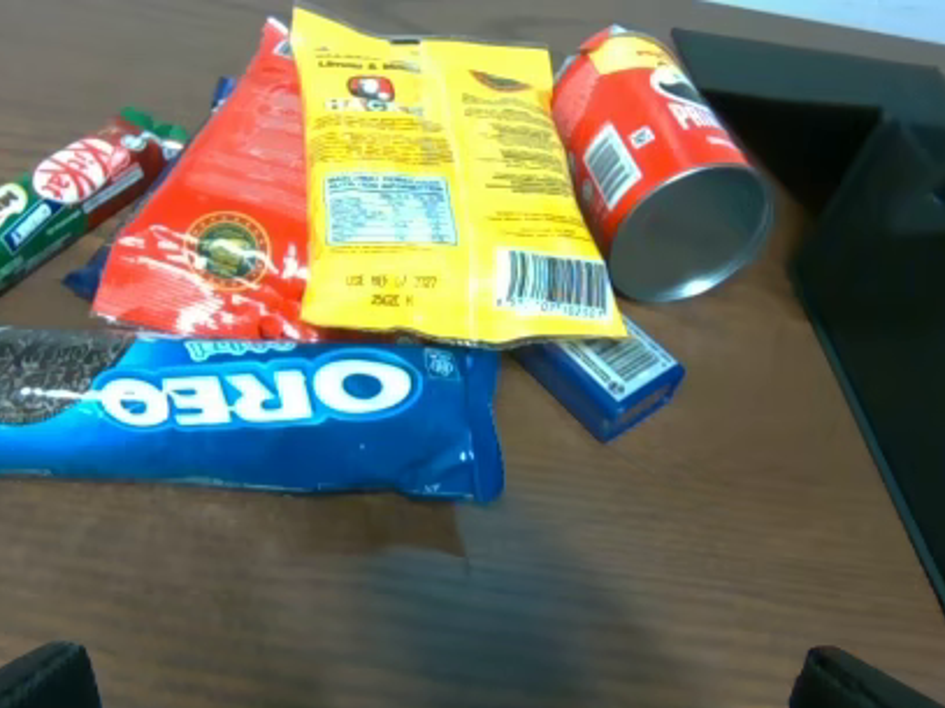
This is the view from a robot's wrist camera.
Of the red packet at (207, 265) and the Oreo pack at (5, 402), how many sit further right in the photo than the Oreo pack: none or one?
a. none
b. one
b
To reach the Oreo pack starting at the red packet at (207, 265), which would be the wrong way to move in the image, right or left?
a. left
b. right
b
If a scanner read this picture from top to bottom, which of the yellow packet at (456, 256) or the Oreo pack would get scanned first?
a. the yellow packet
b. the Oreo pack
a
